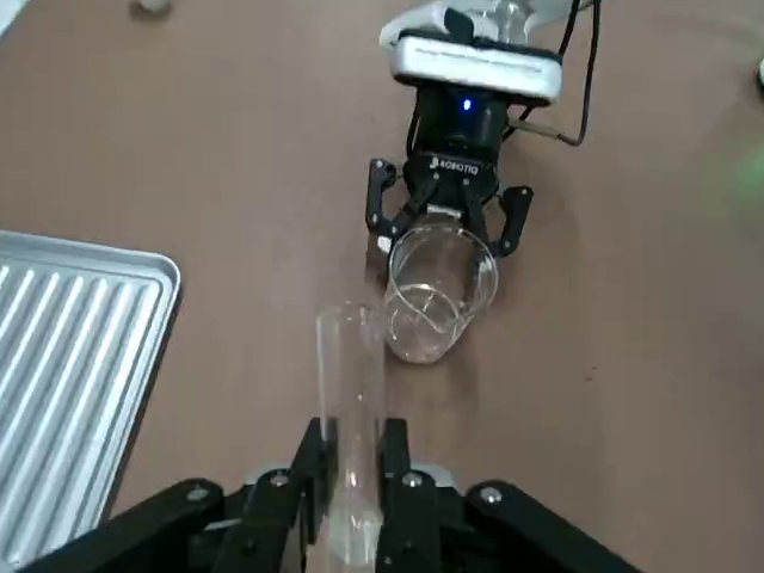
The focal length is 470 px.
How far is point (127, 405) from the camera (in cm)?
34.3
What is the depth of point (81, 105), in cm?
47.1
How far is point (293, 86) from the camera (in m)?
0.522
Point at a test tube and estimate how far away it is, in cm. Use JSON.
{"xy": [349, 328], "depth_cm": 14.0}
